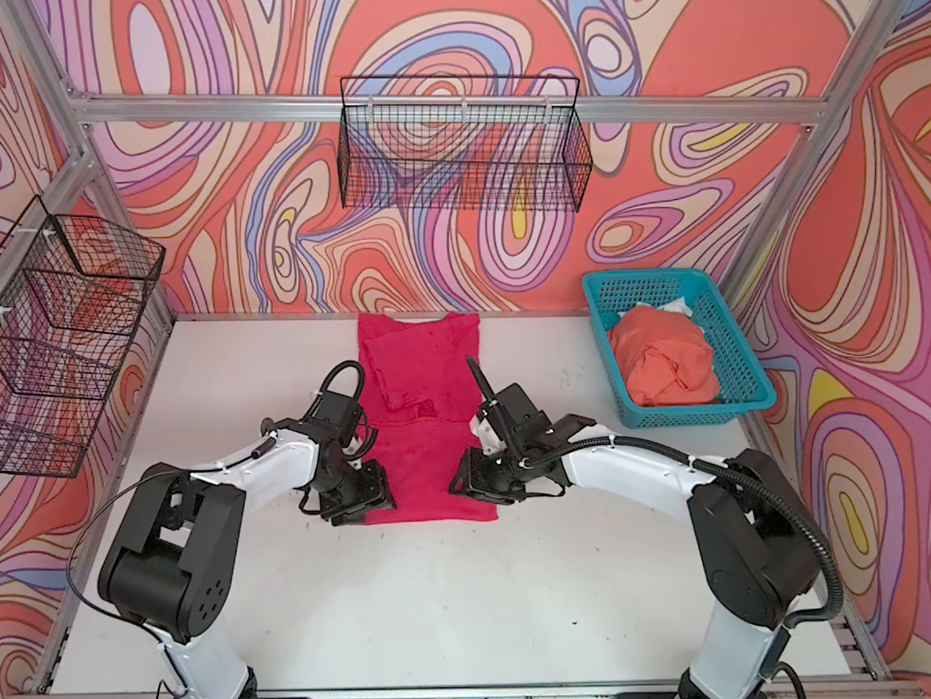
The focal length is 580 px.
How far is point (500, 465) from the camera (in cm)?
80.3
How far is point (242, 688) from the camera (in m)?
0.649
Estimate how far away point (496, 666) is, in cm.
80.4
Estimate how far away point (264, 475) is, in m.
0.584
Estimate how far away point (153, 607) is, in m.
0.473
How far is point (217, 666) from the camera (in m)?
0.593
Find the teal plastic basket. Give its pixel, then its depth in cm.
(605, 297), 120.6 cm
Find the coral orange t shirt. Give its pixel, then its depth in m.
(665, 360), 1.071 m
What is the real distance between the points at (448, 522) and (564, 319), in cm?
54.3
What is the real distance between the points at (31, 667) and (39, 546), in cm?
16.6
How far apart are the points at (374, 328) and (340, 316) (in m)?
0.114
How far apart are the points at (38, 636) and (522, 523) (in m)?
0.746
